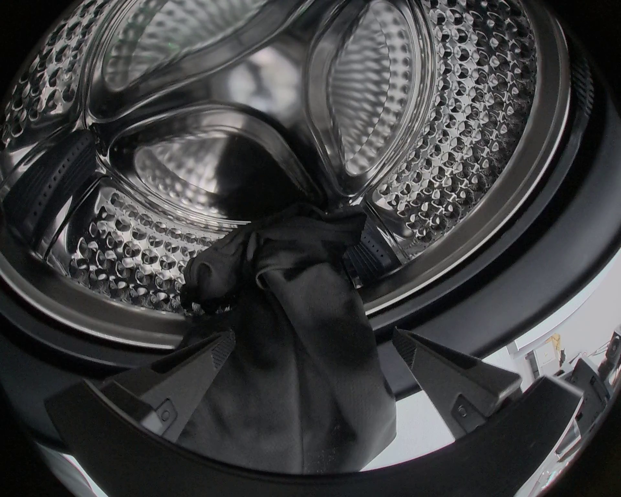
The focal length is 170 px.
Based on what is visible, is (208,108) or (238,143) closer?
(208,108)

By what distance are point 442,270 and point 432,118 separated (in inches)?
9.73

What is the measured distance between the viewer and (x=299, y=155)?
0.720 feet

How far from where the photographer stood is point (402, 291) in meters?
0.134

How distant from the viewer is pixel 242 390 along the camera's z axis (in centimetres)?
8.7

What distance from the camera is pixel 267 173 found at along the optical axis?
9.18 inches

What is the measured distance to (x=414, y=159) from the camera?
0.235 meters

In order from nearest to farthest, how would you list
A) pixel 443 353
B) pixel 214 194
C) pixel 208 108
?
pixel 443 353
pixel 208 108
pixel 214 194

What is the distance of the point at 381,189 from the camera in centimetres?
29.0

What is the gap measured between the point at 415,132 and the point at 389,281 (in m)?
0.258

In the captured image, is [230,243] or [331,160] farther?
[331,160]

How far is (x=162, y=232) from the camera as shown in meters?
0.202

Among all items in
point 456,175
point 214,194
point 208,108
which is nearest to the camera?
point 208,108

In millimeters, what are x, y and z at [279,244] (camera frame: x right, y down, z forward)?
(-33, -4, 177)

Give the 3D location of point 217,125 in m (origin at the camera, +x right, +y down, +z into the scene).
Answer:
(-0.110, -0.144, 0.153)

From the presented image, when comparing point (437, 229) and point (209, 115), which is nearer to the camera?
point (209, 115)

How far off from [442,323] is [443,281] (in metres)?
0.034

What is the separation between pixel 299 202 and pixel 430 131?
25.4 cm

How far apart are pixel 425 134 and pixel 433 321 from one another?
0.902 ft

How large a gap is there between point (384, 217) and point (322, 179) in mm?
129

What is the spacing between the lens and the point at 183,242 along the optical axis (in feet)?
0.749

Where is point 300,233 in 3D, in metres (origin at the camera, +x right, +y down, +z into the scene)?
(-0.011, -0.016, 0.184)

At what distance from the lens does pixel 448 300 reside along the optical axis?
0.351ft
